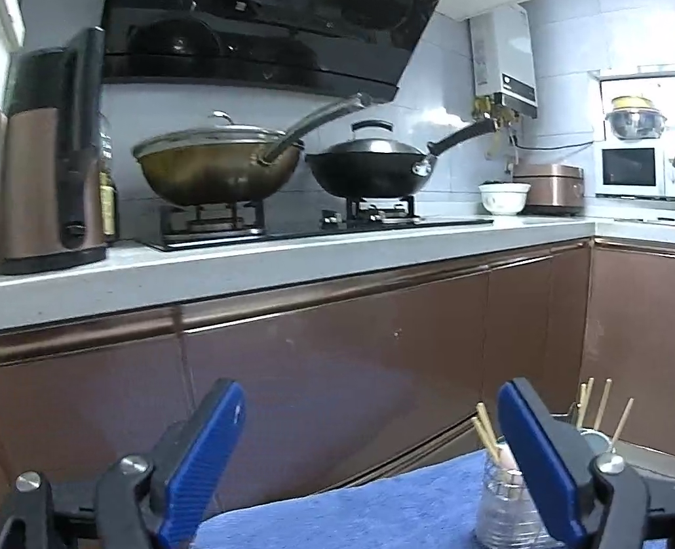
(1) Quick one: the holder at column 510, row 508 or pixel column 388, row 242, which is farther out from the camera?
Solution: Pixel column 388, row 242 is further.
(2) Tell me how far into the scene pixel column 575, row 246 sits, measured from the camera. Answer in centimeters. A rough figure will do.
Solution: Close to 99cm.
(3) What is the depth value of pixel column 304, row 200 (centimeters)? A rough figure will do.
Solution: I'd estimate 114cm.
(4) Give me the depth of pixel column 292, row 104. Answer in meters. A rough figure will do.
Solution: The depth is 1.07m.
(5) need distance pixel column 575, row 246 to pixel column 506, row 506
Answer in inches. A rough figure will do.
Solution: About 34in.
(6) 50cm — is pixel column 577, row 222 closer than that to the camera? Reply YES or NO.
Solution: NO
